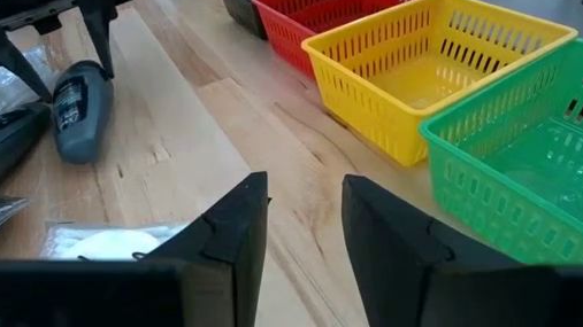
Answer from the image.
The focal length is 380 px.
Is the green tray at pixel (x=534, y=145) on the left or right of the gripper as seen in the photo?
Right.

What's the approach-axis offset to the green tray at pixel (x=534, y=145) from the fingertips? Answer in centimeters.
13.3 centimeters.

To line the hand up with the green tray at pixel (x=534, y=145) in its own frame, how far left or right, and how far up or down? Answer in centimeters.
Right by 16.7 centimeters, down by 4.7 centimeters.

